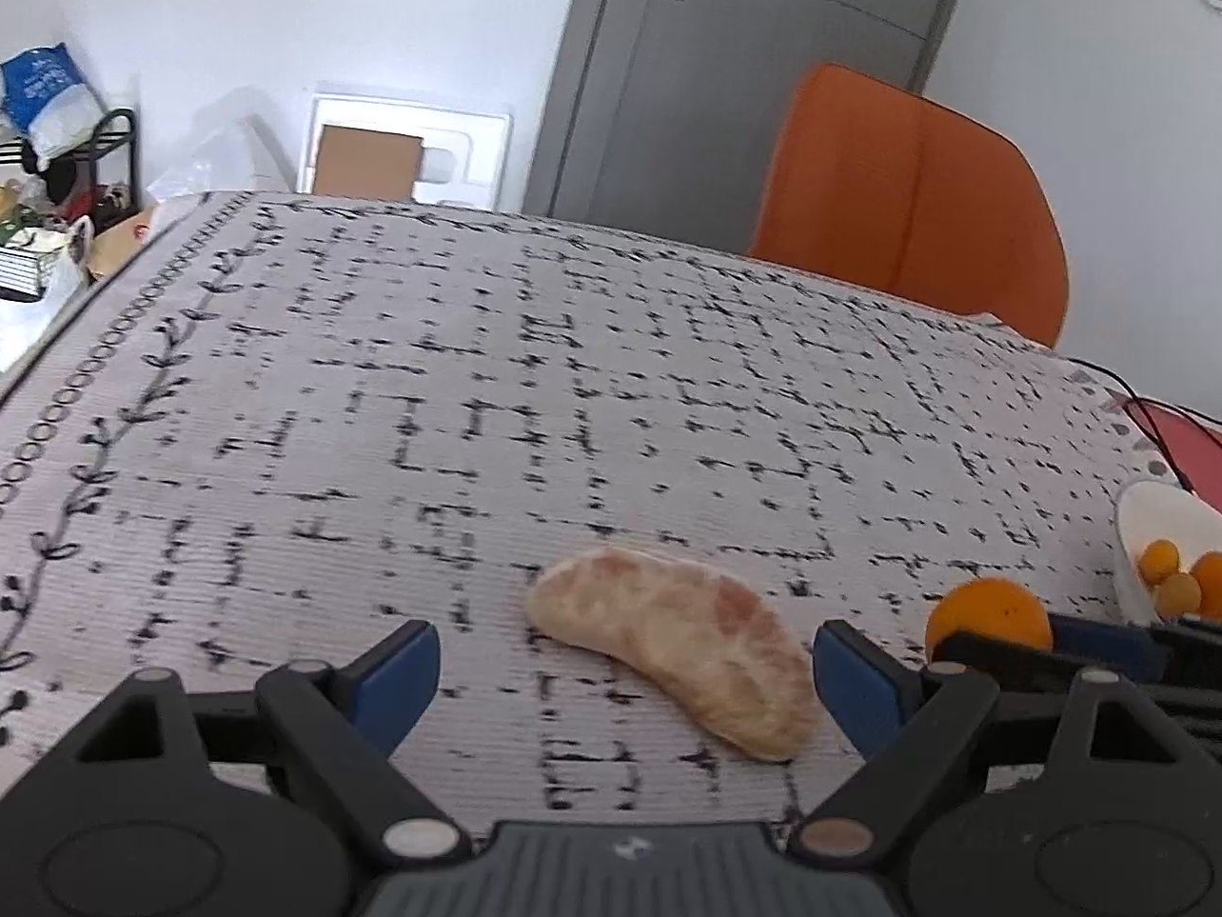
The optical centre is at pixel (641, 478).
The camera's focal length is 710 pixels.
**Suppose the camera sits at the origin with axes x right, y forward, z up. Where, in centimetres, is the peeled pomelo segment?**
[1.5, 18.9, -5.0]

